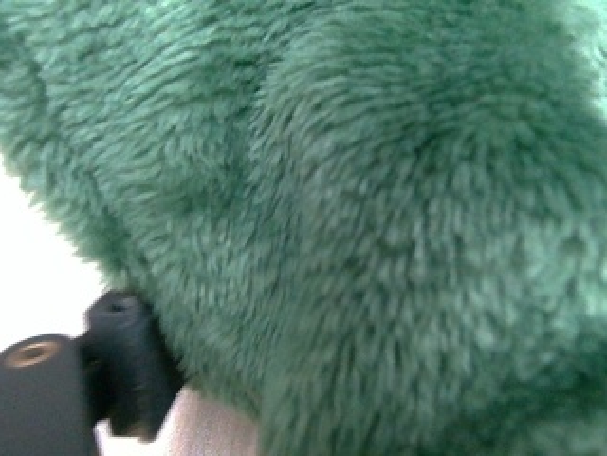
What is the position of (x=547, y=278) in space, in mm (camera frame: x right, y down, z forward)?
(34, 7, 55)

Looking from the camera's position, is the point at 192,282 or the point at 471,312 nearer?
the point at 471,312

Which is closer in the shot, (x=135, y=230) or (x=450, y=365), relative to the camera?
(x=450, y=365)

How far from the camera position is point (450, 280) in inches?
2.34

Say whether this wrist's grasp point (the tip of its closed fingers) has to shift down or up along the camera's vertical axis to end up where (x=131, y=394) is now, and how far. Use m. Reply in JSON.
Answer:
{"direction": "down", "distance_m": 0.029}

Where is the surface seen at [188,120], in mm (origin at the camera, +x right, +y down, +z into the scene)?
(-25, -23, 90)

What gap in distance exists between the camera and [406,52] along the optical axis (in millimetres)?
72

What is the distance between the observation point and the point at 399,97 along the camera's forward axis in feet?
0.227

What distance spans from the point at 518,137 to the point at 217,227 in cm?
6.3

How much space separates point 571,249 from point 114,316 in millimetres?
90

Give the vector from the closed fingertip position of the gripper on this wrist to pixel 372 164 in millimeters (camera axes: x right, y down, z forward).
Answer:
(-6, -17, -44)

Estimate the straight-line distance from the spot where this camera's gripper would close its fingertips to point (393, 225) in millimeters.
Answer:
48

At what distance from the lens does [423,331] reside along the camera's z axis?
0.196ft

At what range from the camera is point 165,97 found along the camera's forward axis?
9.0 cm

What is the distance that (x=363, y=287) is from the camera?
0.065 m

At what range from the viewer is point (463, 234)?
2.35 inches

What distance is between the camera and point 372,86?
0.071 m

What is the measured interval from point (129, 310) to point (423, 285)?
68 millimetres

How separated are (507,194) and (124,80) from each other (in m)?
0.083

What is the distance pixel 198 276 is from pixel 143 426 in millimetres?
33

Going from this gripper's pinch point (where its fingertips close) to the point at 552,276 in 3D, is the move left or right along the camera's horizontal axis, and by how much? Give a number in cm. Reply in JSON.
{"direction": "right", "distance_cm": 1.7}

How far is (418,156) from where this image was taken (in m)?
0.065

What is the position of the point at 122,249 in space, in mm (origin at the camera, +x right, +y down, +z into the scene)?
(-43, 5, 101)

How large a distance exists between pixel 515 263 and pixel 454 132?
23 millimetres
